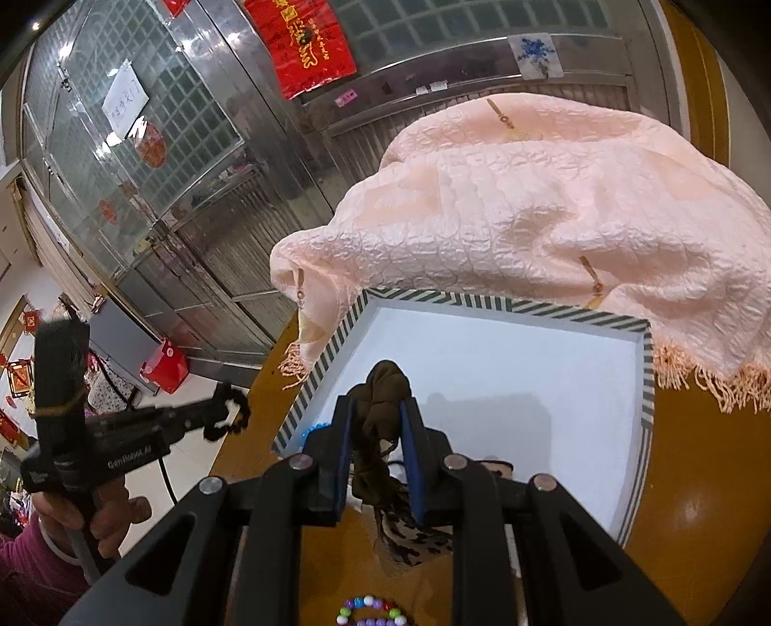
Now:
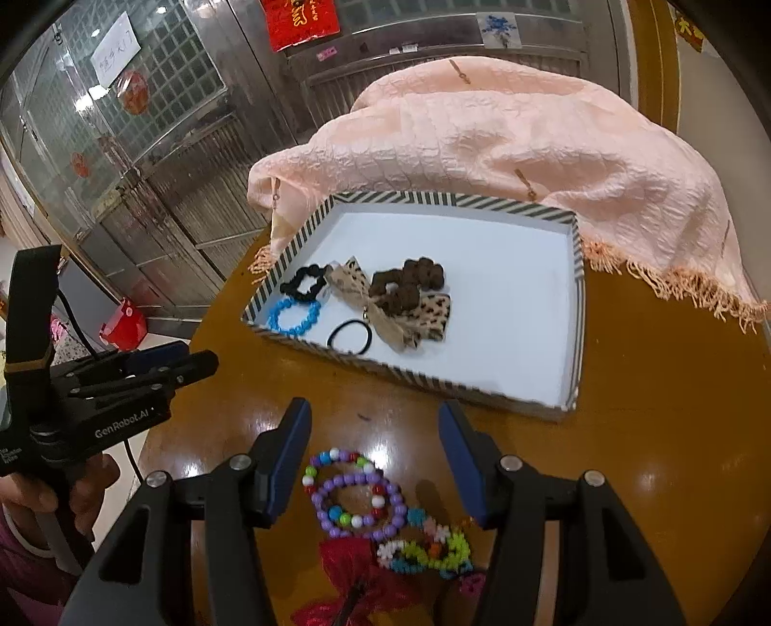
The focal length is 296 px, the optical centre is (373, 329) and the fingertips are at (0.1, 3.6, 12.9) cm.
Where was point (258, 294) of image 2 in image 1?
[292, 412]
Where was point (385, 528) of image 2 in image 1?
out of view
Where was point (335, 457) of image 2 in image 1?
[368, 604]
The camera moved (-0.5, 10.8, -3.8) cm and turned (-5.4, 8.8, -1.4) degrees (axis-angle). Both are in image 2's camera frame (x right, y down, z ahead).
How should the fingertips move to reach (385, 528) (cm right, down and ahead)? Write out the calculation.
Match in image 1: out of view, so can't triangulate
Depth ≈ 17.9 cm
Right of the camera ≈ 0.9 cm
Down from the camera ≈ 14.5 cm
From the fingertips = (right, down, depth) − fingertips = (0.9, 14.5, 17.9) − (0.1, 3.6, 12.9) = (0.8, 10.9, 5.0) cm
Between the fingers? no
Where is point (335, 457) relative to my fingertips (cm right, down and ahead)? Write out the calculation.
Match in image 1: (368, 604)
Lens distortion: too large to triangulate
Depth ≈ 22.2 cm
Right of the camera ≈ -3.1 cm
Down from the camera ≈ 10.4 cm
From the fingertips = (right, down, depth) − fingertips = (-3.1, 10.4, 22.2) − (0.1, 3.6, 12.9) = (-3.2, 6.8, 9.3) cm
Between the fingers? no
